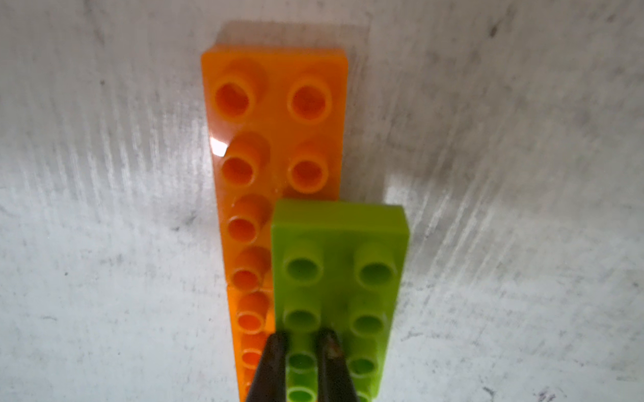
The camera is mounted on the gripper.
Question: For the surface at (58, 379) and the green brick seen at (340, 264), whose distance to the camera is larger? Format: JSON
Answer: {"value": "surface at (58, 379)"}

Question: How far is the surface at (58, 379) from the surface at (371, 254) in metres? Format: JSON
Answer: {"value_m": 0.146}

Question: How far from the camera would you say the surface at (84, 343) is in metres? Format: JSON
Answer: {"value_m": 0.130}

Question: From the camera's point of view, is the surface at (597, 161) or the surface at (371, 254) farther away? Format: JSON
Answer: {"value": "surface at (597, 161)"}

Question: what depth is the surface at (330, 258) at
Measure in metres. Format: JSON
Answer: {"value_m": 0.084}

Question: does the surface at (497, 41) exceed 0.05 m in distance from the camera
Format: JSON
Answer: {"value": true}

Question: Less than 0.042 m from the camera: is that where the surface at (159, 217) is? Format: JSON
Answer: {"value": false}

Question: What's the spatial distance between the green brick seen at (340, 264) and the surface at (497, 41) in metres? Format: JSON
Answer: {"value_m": 0.063}

